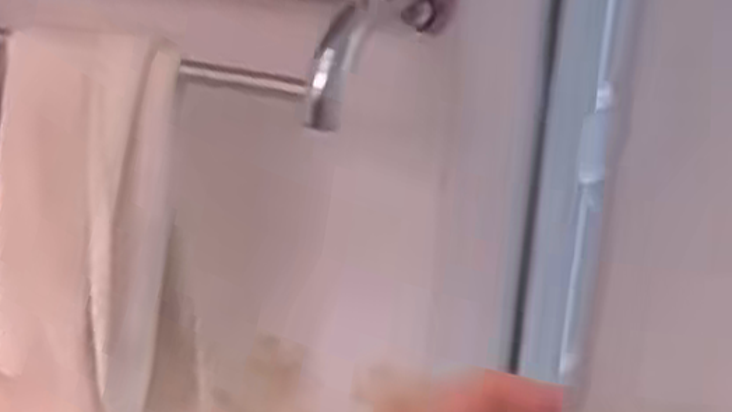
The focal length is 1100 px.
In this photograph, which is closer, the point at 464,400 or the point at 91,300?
the point at 464,400

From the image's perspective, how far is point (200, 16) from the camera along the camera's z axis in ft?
2.584

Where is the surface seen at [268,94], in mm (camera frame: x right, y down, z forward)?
(-58, -67, 658)

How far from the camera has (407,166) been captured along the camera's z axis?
0.789 metres

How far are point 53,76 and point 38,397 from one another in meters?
0.399

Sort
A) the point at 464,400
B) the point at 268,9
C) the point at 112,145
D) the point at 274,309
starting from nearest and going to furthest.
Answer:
the point at 464,400 < the point at 112,145 < the point at 268,9 < the point at 274,309

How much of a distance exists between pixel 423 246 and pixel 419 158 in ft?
0.280

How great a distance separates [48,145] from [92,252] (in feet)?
0.266

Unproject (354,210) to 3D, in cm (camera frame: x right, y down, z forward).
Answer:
(-0.9, 0.3, 85.4)

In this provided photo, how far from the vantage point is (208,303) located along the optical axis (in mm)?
831

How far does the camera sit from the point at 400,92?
2.492 ft

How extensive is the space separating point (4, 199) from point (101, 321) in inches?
4.82

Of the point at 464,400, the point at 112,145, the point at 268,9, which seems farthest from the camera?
the point at 268,9

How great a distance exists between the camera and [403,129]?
77.3 centimetres

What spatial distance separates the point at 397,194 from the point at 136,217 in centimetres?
20.7

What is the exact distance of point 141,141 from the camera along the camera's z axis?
68.1cm

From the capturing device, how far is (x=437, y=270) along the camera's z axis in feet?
2.810

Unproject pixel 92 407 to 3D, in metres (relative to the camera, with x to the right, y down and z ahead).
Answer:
(-0.195, 0.143, 0.782)

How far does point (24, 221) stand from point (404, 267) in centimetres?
29.5

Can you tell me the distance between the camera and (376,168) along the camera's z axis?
806 mm

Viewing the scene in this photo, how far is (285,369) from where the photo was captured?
906 millimetres

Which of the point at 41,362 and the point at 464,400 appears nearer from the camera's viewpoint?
the point at 464,400
